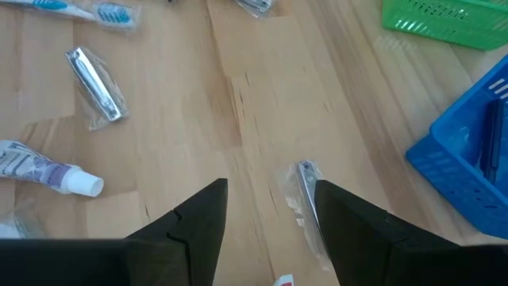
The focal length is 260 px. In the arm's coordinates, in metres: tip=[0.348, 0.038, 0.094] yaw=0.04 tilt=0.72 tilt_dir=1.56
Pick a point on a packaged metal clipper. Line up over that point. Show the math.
Packaged metal clipper: at (305, 187)
Going straight down, the gripper lands at: (259, 214)
Error right in the image ≈ 0.038 m
Error up in the image ≈ 0.022 m
Image right, in the arm's axes = (cos(yaw), sin(yaw)) = (cos(0.04), sin(0.04)) = (0.999, 0.040)
Image up, in the arm's axes = (-sin(yaw), cos(yaw)) = (-0.040, 0.999)
Move = error right × image right + error up × image up = 0.038 × (0.999, 0.040) + 0.022 × (-0.040, 0.999) = (0.037, 0.023) m
New position = tip + move = (0.348, 0.038) + (0.037, 0.023) = (0.385, 0.061) m
Length of the move = √(0.037² + 0.023²) = 0.044 m
Lined up before the move (within 0.02 m)? 0.044 ≥ 0.02, so no
